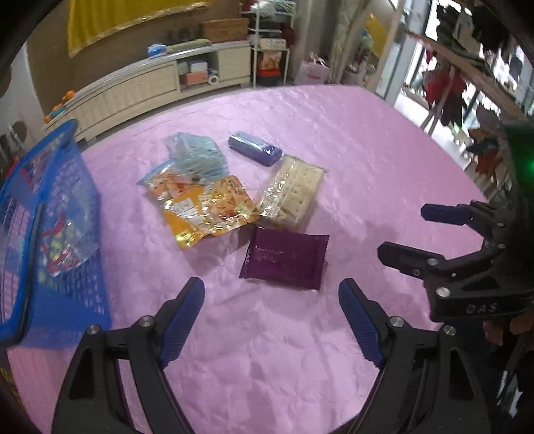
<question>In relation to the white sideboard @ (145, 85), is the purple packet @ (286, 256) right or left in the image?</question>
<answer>right</answer>
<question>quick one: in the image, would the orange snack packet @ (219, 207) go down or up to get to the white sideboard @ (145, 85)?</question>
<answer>up</answer>
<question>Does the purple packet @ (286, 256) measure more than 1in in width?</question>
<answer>yes</answer>
